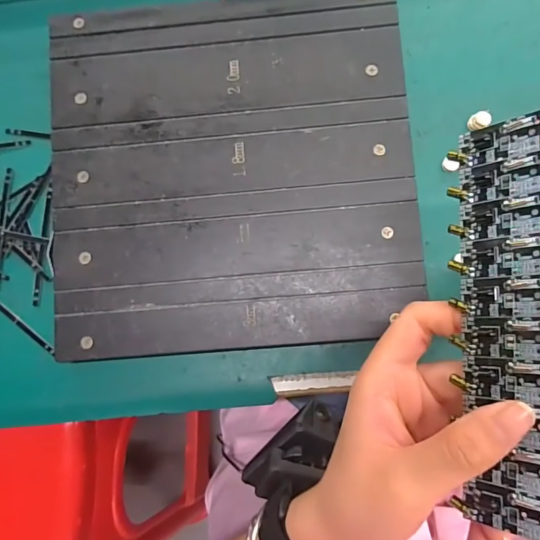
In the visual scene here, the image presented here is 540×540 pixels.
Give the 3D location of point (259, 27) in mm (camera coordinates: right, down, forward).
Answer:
(-5, -157, 280)

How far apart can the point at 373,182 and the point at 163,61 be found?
157mm

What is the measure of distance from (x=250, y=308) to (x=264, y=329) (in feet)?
0.05

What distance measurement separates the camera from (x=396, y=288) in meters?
0.24

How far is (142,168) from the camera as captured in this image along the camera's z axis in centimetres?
27.4

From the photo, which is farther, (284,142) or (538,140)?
(284,142)

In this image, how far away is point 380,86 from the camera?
26.4 centimetres

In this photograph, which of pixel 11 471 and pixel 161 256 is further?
pixel 11 471

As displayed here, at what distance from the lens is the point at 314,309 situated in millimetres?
246

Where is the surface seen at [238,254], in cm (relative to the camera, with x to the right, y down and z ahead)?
(-1.8, -0.9, 25.8)

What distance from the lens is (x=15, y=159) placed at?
0.994ft

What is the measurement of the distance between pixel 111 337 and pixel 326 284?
134mm

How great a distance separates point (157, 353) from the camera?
25.6 centimetres

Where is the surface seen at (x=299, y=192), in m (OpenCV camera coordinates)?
(0.020, -0.048, 0.258)

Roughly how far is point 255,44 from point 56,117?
0.451 feet

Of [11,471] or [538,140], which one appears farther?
[11,471]

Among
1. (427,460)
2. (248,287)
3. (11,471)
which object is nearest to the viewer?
(427,460)

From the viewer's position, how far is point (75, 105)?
286 millimetres

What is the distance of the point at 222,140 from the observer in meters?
0.27

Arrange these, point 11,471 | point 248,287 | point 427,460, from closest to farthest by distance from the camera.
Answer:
1. point 427,460
2. point 248,287
3. point 11,471

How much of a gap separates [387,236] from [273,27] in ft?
0.51

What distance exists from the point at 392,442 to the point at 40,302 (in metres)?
0.24

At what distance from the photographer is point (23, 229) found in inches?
11.55
